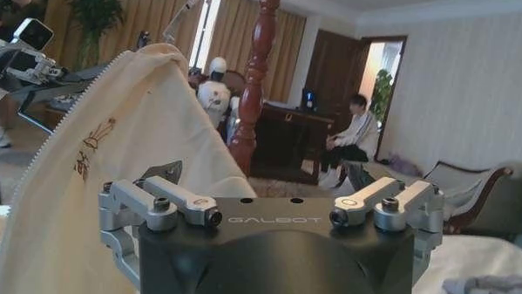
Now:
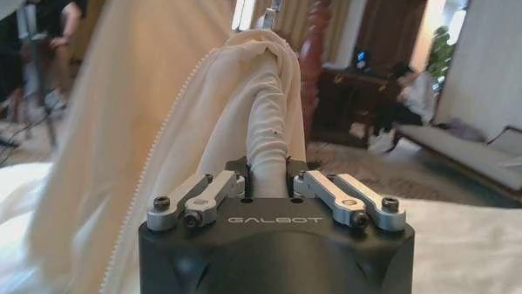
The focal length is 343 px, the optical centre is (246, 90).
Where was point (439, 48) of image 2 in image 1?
[381, 89]
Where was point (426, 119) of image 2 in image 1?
[370, 155]
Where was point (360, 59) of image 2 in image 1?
[309, 99]
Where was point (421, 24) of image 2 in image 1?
[365, 67]
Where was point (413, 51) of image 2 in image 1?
[359, 91]
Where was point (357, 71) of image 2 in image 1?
[306, 111]
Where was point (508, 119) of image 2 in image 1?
[440, 155]
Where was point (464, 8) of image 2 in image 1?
[400, 53]
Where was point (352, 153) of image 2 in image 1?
[302, 189]
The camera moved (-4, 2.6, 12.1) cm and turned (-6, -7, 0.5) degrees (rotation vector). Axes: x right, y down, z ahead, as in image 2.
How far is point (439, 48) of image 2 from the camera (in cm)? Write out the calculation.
Match in image 1: (381, 89)
Lens distortion: small
Corrected for the turn = (381, 89) rotated by (6, 7, -0.5) degrees = (433, 50)
Parallax in x = 433 - 439 = -6 px, too small to triangulate
Depth by eye ≈ 427.7 cm
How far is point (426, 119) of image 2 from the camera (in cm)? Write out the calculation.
Match in image 1: (370, 155)
Lens distortion: small
Corrected for the turn = (370, 155) rotated by (6, 7, -0.5) degrees = (418, 120)
Parallax in x = 418 - 426 = -8 px, too small to triangulate
Depth by eye ≈ 354.1 cm
